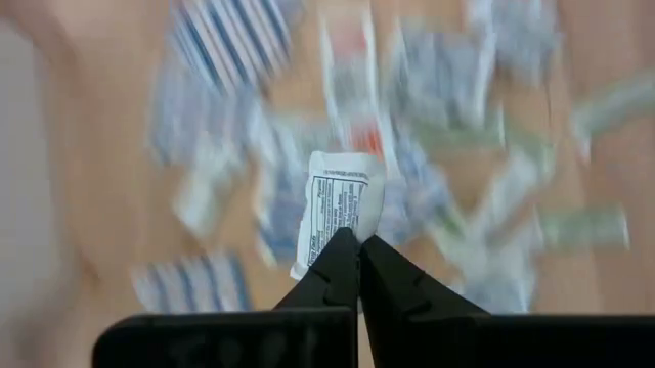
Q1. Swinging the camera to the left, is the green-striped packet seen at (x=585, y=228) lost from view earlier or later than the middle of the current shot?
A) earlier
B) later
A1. A) earlier

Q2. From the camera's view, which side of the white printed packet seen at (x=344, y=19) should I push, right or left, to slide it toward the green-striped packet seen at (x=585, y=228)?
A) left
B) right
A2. A) left

